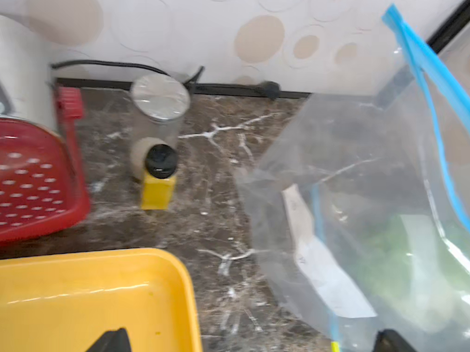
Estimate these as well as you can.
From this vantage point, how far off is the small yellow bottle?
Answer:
Roughly 39.7 centimetres from the viewpoint.
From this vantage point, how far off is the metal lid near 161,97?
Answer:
Roughly 38.5 centimetres from the viewpoint.
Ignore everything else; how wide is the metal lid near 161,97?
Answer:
roughly 7.1 centimetres
